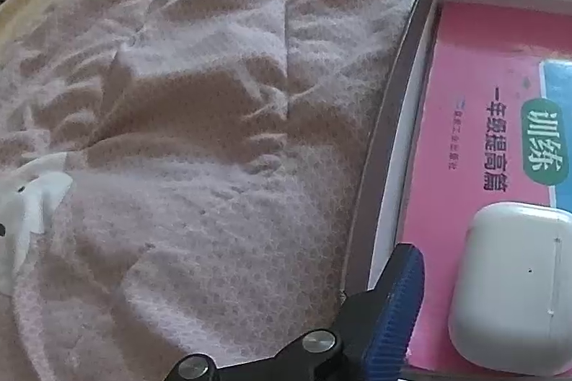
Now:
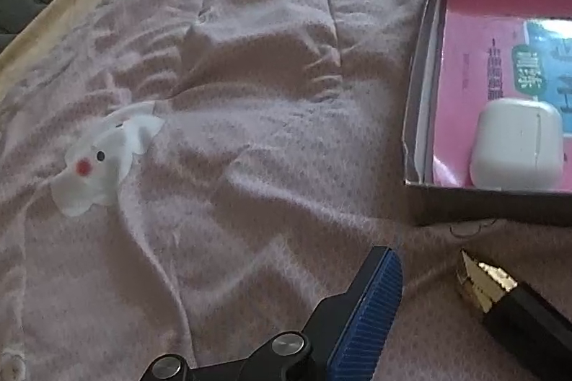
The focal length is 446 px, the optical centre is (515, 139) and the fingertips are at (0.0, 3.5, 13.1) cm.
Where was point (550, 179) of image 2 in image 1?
[569, 351]
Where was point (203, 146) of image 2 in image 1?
[102, 236]
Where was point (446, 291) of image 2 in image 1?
out of view
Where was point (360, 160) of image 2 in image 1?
[294, 281]
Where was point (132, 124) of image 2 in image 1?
[36, 187]
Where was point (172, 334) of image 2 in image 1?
out of view
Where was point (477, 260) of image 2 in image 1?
out of view
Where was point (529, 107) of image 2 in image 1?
[542, 222]
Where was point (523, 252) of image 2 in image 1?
out of view
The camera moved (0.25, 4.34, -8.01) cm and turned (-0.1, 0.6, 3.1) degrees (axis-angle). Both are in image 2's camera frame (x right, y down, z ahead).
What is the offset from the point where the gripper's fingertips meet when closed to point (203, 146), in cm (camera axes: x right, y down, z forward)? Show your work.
In image 1: (102, 236)
Lens distortion: too large to triangulate
Depth by eye ≈ 19.7 cm
Right of the camera ≈ -16.8 cm
Down from the camera ≈ 0.4 cm
From the fingertips = (right, down, depth) - fingertips = (-16.8, 0.4, 19.7) - (0.0, 3.5, 13.1) = (-16.8, -3.1, 6.6) cm
Between the fingers? no
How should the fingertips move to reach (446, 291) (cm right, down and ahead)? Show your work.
In image 1: out of view, so can't triangulate
Depth by eye ≈ 17.7 cm
Right of the camera ≈ -2.9 cm
Down from the camera ≈ 6.4 cm
From the fingertips = (right, down, depth) - fingertips = (-2.9, 6.4, 17.7) - (0.0, 3.5, 13.1) = (-2.9, 2.9, 4.6) cm
Between the fingers? no
